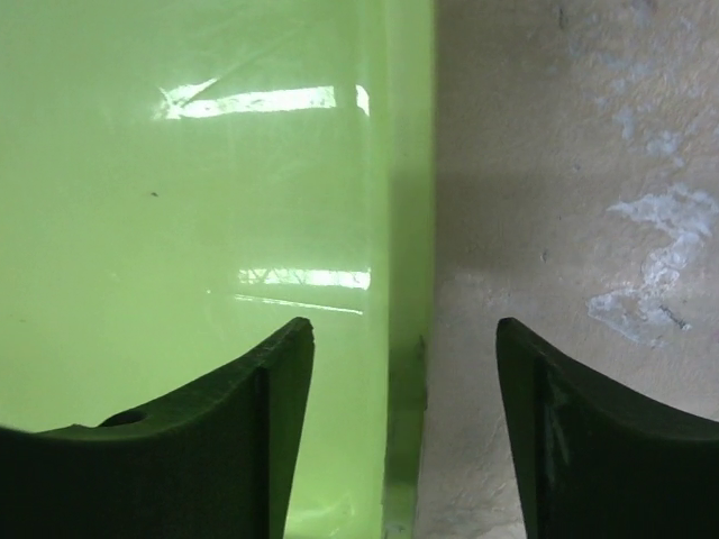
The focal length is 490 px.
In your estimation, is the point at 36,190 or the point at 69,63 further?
the point at 36,190

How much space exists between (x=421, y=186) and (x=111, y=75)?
118mm

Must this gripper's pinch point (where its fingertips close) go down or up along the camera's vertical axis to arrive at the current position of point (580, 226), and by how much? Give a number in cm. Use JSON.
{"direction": "up", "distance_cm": 3.3}

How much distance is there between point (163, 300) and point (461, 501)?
0.528 ft

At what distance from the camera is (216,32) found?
0.549ft

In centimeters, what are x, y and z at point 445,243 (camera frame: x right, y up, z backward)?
(3.1, 0.9, -17.5)

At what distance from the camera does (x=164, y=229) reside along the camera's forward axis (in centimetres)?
20.3

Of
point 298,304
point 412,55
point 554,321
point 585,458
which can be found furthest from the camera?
point 298,304

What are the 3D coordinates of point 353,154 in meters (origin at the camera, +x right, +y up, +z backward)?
(-0.002, 0.040, -0.171)

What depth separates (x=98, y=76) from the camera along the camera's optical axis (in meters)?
0.18

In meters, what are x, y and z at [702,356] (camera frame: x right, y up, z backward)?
(0.126, -0.032, -0.165)

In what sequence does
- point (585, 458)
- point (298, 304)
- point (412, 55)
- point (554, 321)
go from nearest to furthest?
point (585, 458)
point (412, 55)
point (554, 321)
point (298, 304)

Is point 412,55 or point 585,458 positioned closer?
point 585,458

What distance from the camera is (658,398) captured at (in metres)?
0.18

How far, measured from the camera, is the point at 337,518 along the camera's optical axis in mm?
243

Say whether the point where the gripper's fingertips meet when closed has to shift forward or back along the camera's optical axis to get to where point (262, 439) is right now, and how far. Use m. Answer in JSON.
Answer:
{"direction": "back", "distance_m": 0.050}

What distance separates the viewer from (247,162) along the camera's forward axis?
182 mm

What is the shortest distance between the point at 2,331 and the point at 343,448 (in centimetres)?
17.3

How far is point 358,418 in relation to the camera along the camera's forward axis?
215mm

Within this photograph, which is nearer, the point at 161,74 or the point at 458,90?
the point at 458,90

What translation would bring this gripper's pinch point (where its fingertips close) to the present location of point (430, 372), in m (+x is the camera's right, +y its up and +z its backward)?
(0.015, -0.024, -0.048)

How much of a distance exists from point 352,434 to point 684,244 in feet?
0.51

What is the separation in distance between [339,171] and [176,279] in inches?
3.42

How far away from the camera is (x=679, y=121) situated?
140mm

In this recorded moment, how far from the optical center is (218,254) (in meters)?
0.20

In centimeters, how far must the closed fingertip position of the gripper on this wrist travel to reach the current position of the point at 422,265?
3.8

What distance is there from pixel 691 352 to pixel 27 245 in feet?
0.90
